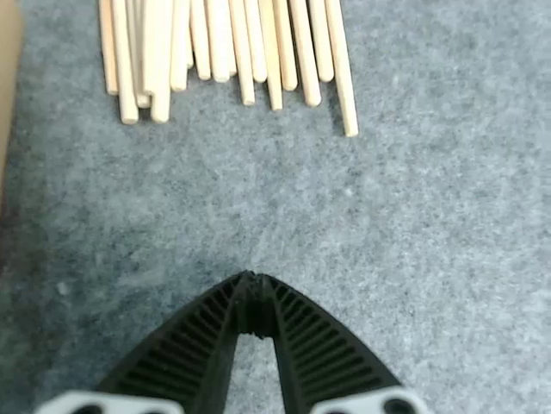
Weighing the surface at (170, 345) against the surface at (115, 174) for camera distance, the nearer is the surface at (170, 345).
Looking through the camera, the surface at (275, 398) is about 0.129 metres away.
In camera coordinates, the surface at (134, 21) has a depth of 0.137 metres.
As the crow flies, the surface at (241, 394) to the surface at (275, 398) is 0.012 metres.
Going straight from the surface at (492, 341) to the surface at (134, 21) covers 0.170 metres.
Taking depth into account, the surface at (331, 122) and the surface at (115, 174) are 0.078 metres apart.
